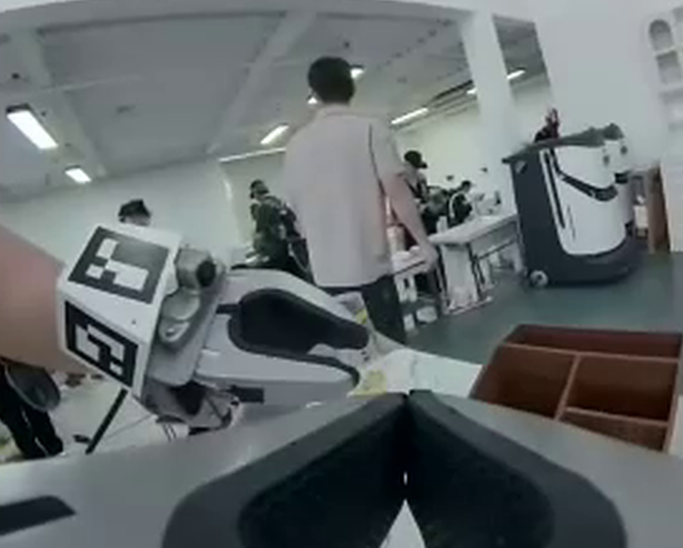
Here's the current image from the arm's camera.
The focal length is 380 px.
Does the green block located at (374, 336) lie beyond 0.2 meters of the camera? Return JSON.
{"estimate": null}

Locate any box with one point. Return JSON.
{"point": [591, 385]}

